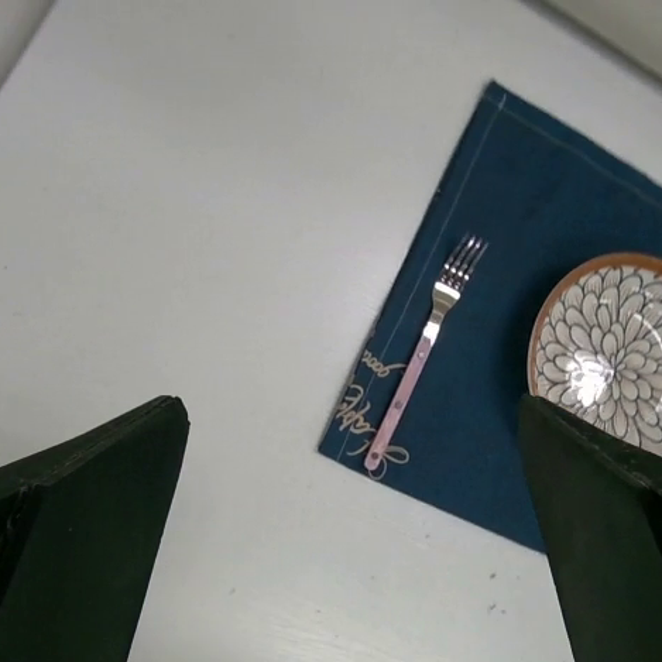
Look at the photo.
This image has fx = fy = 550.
the placemat at pixel 532,187 lateral offset from jaws - Right by 154 mm
end effector to the placemat at pixel 532,187 axial - 348 mm
closer to fingertips, the patterned plate at pixel 630,352 vs the fork at pixel 460,264 - The fork
